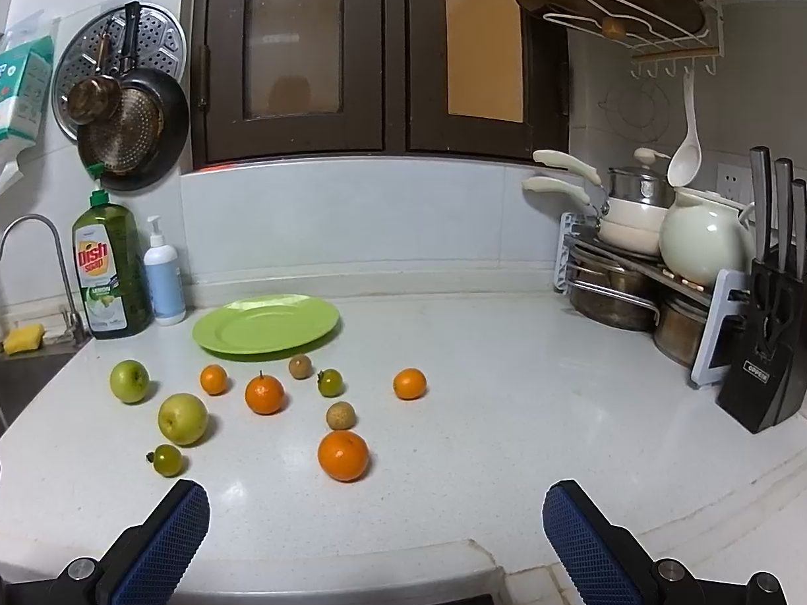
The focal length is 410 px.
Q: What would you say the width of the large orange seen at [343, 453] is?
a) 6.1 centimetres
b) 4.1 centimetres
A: b
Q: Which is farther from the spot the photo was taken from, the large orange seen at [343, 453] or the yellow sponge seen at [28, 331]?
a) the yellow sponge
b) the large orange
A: a
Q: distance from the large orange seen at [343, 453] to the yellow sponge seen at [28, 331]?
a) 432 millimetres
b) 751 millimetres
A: b
